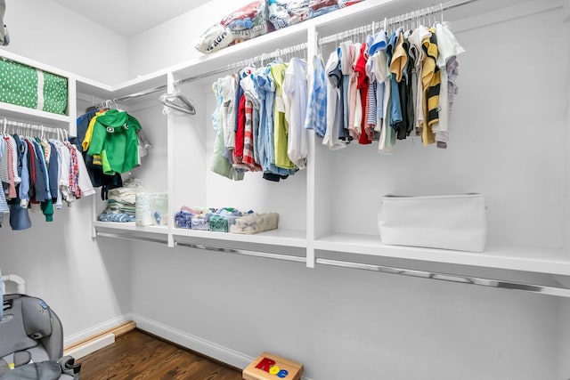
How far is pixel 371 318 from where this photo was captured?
1.60 meters

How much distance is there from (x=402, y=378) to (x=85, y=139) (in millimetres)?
2600

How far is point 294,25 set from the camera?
1.50m

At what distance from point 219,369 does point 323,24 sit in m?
2.32

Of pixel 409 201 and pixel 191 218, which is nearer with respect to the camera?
pixel 409 201

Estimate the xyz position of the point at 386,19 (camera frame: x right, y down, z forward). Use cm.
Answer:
(46, -78, 128)

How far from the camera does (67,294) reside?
2.27 m

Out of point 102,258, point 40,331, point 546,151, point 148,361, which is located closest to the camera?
point 546,151

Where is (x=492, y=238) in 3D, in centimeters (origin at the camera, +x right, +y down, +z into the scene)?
(96, 22, 131)

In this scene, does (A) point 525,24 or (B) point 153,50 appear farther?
(B) point 153,50

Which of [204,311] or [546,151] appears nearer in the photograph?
[546,151]

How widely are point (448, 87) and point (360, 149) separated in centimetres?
54

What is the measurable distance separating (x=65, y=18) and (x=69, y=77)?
72 centimetres

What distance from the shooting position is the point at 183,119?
2.05 m

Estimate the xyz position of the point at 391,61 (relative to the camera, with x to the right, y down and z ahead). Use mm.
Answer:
(431, -520, 1138)

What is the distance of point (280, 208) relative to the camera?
6.18ft

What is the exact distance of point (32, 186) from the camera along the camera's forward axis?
1.71 meters

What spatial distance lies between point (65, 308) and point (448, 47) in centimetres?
305

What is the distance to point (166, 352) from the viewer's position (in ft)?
7.32

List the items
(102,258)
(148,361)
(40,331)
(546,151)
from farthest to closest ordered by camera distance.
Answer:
(102,258) → (148,361) → (40,331) → (546,151)

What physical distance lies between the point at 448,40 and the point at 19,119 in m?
2.60

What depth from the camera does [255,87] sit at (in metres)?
1.44

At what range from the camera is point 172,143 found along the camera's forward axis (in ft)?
6.40
